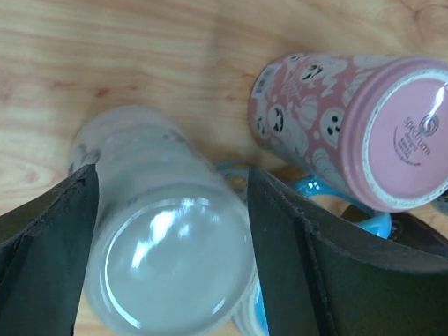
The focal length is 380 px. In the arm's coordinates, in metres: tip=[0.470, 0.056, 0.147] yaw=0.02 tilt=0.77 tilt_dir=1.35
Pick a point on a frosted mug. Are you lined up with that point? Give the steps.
Frosted mug: pixel (160, 240)
Going straight down, the gripper lands at: (169, 170)
Offset right in the image ≈ -0.005 m
Offset up in the image ≈ -0.025 m
Image right, in the arm's axes = (cos(yaw), sin(yaw)) = (cos(0.02), sin(0.02)) = (1.000, 0.020)
Image up, in the arm's axes = (-sin(yaw), cos(yaw)) = (-0.020, 1.000)
Move = offset right × image right + offset up × image up = -0.005 × (1.000, 0.020) + (-0.025) × (-0.020, 1.000) = (-0.005, -0.025) m
Goal = tip + move = (0.470, 0.056) + (-0.005, -0.025) = (0.465, 0.031) m
Distance to move = √((-0.005)² + (-0.025)²) = 0.025 m
Lined up (within 0.02 m)? 0.025 ≥ 0.02, so no
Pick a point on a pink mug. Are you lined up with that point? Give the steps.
Pink mug: pixel (359, 129)
Going straight down, the gripper lands at: (169, 170)
Offset right in the image ≈ 0.100 m
Offset up in the image ≈ 0.012 m
Image right, in the arm's axes = (cos(yaw), sin(yaw)) = (cos(0.02), sin(0.02)) = (1.000, 0.020)
Image up, in the arm's axes = (-sin(yaw), cos(yaw)) = (-0.020, 1.000)
Move = offset right × image right + offset up × image up = 0.100 × (1.000, 0.020) + 0.012 × (-0.020, 1.000) = (0.100, 0.014) m
Goal = tip + move = (0.470, 0.056) + (0.100, 0.014) = (0.570, 0.070) m
Distance to move = √(0.100² + 0.014²) = 0.101 m
Lined up (within 0.02 m)? 0.101 ≥ 0.02, so no
